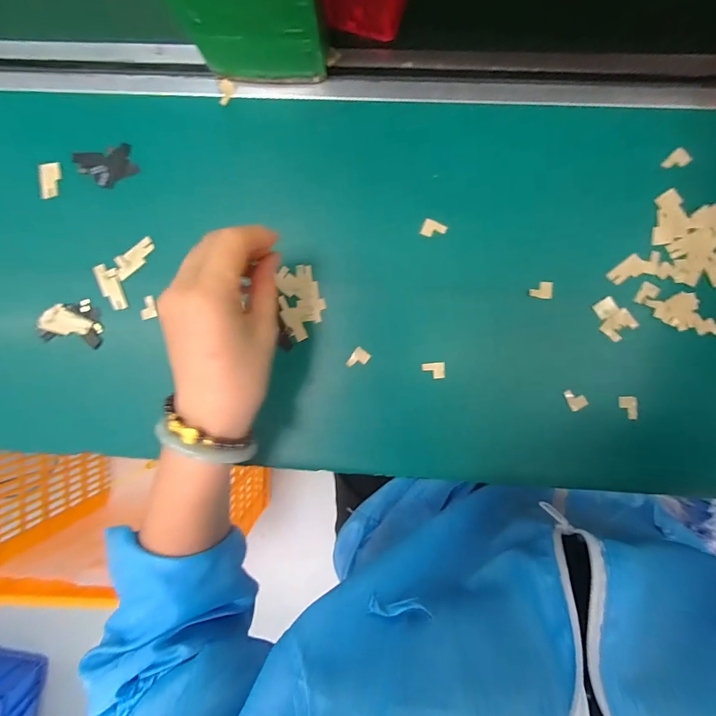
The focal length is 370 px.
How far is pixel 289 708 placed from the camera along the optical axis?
19.4cm

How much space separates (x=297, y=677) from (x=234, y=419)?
0.14 metres

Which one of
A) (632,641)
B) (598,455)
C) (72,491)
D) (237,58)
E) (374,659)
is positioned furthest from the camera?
(72,491)

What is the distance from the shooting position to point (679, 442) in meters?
0.31

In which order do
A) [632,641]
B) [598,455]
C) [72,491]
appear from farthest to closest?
[72,491]
[598,455]
[632,641]

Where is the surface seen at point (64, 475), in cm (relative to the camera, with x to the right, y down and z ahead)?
(-69.7, 28.1, 88.0)

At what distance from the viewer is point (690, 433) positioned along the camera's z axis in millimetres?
312

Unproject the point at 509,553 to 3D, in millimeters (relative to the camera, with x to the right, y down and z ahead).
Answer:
(111, 143, 271)

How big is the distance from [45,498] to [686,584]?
1.10m

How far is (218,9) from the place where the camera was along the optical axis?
23.0 cm

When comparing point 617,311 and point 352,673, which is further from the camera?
point 617,311

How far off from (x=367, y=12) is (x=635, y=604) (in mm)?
437

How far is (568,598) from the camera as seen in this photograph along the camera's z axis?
0.21 metres

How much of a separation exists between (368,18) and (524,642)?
17.40 inches

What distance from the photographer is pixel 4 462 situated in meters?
0.73

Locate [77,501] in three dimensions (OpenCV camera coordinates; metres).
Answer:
(-0.688, 0.352, 0.907)

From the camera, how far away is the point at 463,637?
230mm

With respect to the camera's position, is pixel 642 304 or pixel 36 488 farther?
pixel 36 488

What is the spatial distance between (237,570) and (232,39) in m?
0.39

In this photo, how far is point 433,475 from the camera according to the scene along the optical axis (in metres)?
0.39

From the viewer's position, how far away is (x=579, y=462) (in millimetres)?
338

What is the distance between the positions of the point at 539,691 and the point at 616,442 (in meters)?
0.21

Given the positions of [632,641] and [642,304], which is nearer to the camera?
[632,641]
